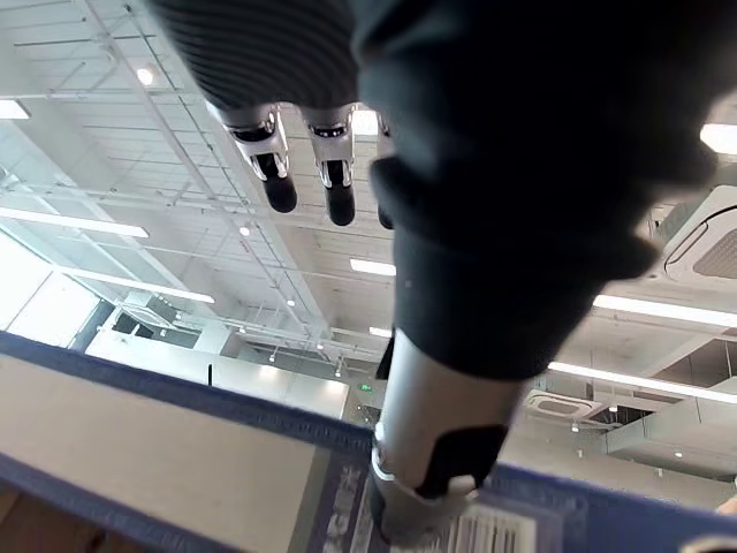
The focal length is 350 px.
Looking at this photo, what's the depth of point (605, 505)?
13.0 centimetres
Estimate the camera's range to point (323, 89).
8.2 centimetres
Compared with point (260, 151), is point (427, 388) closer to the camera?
yes
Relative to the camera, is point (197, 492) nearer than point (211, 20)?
no
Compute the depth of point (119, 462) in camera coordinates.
15.0 centimetres
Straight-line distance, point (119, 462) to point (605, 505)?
19.7 centimetres
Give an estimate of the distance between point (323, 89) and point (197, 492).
15.5 centimetres
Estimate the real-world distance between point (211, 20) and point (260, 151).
9.9 centimetres
